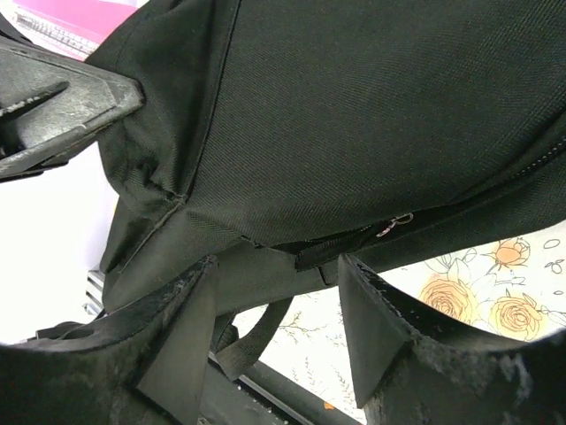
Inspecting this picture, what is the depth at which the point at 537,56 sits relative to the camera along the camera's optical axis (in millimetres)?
133

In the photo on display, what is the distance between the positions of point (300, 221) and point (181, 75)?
9.9 cm

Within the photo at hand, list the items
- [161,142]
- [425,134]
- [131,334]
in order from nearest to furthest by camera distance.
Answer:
[131,334] → [425,134] → [161,142]

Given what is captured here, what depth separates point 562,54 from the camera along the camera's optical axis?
13.0 cm

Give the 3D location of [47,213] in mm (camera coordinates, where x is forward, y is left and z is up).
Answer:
(709, 443, -3)

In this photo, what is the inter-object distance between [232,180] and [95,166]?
26.90 inches

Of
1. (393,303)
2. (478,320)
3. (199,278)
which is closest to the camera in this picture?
(393,303)

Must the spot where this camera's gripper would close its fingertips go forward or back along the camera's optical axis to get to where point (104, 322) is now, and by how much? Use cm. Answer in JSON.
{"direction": "back", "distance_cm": 6.6}

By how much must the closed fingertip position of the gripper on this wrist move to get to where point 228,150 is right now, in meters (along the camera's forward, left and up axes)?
(0.032, 0.024, 0.049)

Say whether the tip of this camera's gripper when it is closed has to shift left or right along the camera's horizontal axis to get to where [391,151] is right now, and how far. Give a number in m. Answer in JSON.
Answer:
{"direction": "right", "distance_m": 0.045}

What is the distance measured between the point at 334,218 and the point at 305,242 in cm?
3.7

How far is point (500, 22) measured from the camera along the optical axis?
0.14m

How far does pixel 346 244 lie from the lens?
19.3 cm

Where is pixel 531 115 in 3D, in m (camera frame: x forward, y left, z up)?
(0.134, -0.087, 0.034)

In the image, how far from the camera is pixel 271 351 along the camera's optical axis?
37.7cm

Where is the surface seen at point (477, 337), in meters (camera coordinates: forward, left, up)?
(0.070, -0.036, -0.023)

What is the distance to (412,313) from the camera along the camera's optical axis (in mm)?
88

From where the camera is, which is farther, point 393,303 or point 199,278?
point 199,278

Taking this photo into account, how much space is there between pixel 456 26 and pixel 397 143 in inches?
1.90

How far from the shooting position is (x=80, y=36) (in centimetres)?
51.4

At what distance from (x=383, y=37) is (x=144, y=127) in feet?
0.38

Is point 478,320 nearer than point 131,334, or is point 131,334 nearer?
point 131,334

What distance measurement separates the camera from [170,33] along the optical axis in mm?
198

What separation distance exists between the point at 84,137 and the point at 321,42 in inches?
4.92

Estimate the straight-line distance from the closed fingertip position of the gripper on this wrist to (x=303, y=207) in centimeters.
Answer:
2.9

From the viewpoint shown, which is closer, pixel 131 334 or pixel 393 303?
pixel 131 334

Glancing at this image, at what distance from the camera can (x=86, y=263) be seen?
76.9 cm
